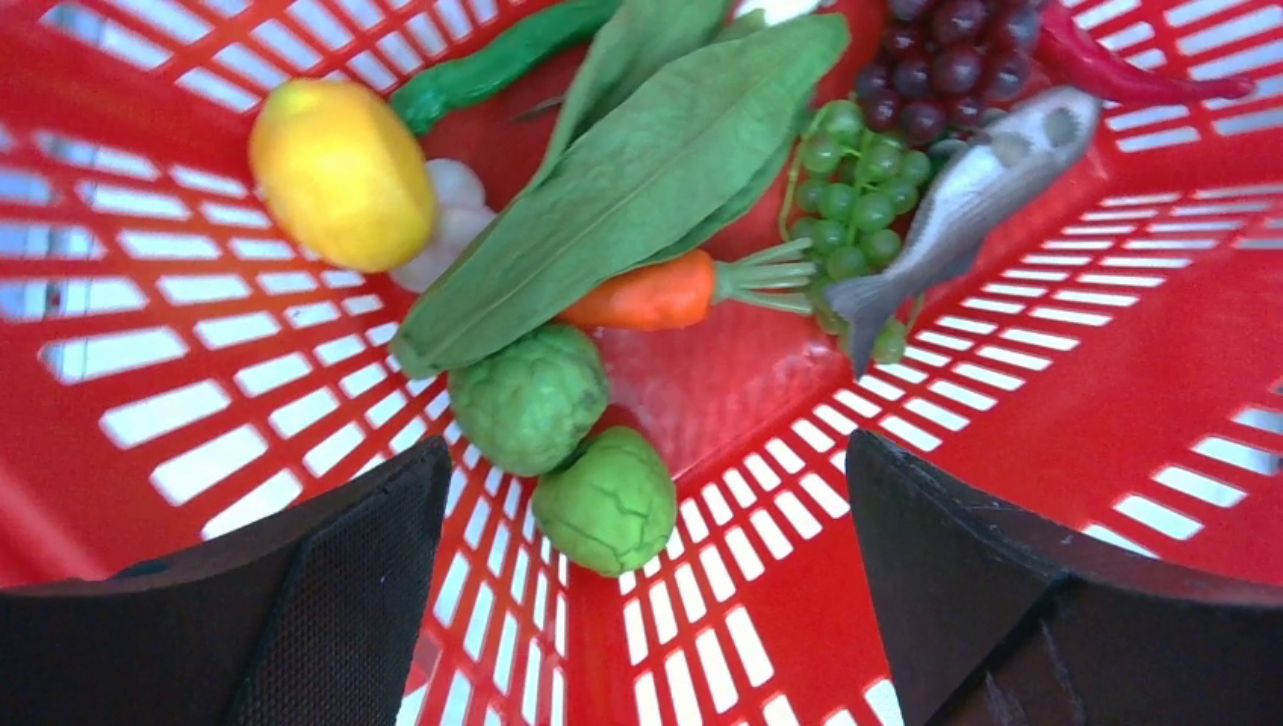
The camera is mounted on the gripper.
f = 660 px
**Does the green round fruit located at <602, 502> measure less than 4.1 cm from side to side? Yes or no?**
No

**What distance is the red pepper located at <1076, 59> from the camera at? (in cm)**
About 32.6 cm

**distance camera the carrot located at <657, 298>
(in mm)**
About 315 mm

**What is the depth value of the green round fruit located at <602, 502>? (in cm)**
About 29.6 cm

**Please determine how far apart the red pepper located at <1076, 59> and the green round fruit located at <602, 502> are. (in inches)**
About 12.7 in

